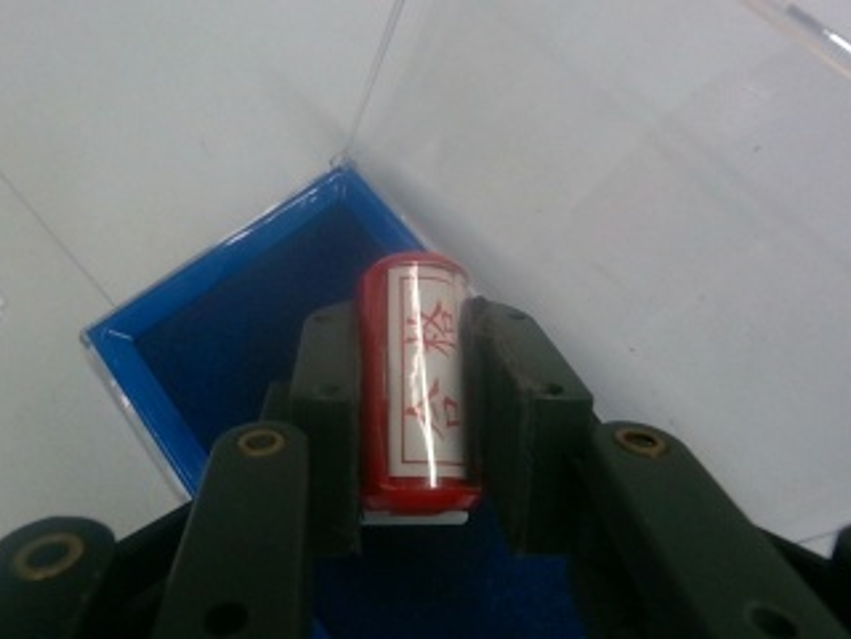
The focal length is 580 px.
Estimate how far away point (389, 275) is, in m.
0.098
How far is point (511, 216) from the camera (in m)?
0.174
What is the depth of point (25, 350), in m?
0.159
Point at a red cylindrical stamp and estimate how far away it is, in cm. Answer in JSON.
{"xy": [421, 483], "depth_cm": 8.4}
